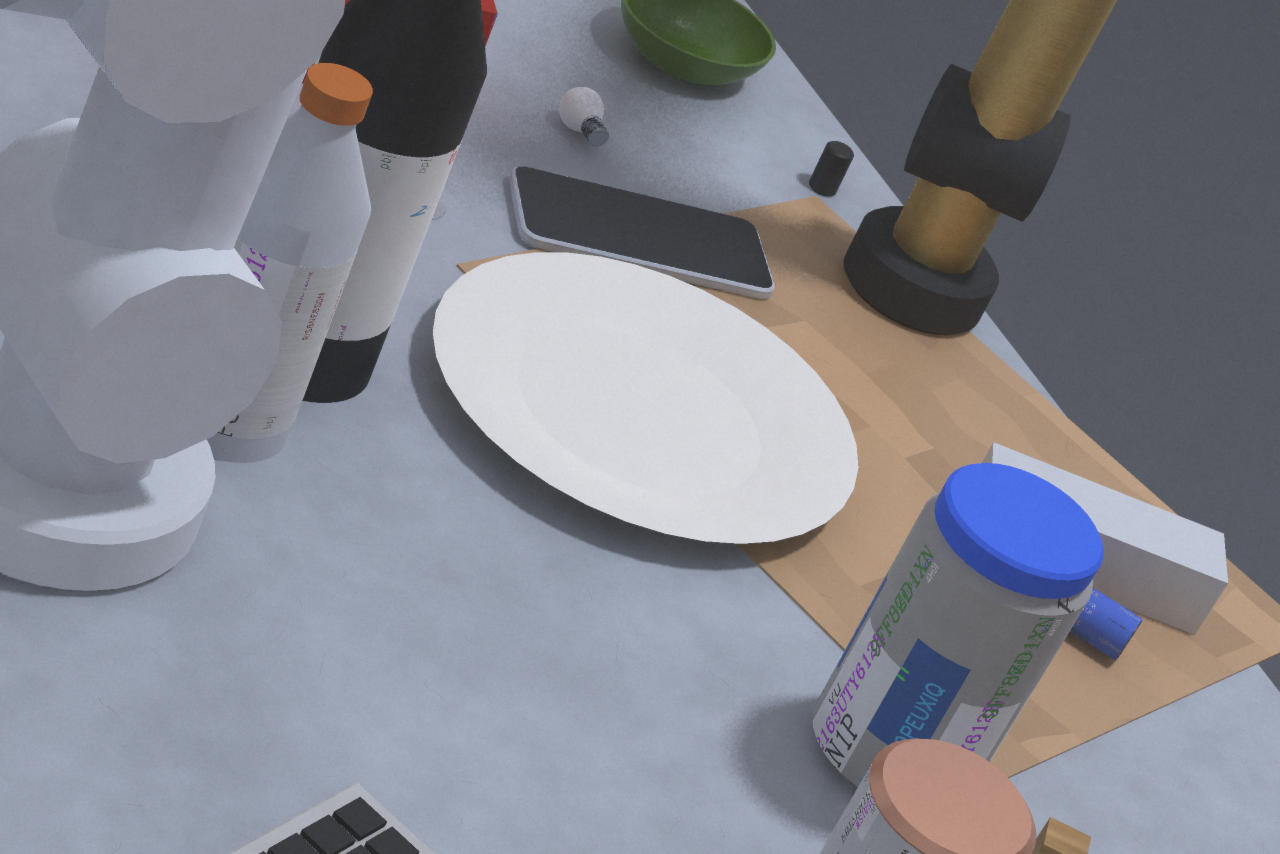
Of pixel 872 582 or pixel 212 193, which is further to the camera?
pixel 872 582

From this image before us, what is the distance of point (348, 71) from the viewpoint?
119.8 centimetres

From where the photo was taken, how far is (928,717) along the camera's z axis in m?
1.21

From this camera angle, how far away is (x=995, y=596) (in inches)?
45.98

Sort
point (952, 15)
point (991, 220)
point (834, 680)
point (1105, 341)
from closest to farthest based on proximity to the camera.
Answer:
point (834, 680) → point (991, 220) → point (1105, 341) → point (952, 15)

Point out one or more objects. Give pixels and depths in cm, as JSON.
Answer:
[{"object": "plate", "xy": [645, 397], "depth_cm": 143.2}, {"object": "phone", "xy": [640, 232], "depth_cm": 155.8}]

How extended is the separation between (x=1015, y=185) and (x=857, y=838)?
568 mm

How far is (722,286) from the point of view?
1.55 m

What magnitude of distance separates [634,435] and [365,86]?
0.28m

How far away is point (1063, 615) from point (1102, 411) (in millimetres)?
1835

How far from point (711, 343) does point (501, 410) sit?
0.564 feet

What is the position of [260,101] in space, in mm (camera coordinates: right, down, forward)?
(-147, -126, 1041)

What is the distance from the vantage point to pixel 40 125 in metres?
1.44

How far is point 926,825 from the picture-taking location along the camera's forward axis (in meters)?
1.07

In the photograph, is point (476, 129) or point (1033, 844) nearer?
point (1033, 844)

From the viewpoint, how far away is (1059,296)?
316.0 centimetres

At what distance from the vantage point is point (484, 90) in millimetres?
1644

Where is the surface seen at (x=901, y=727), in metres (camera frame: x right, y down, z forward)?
(0.118, 0.136, 1.214)
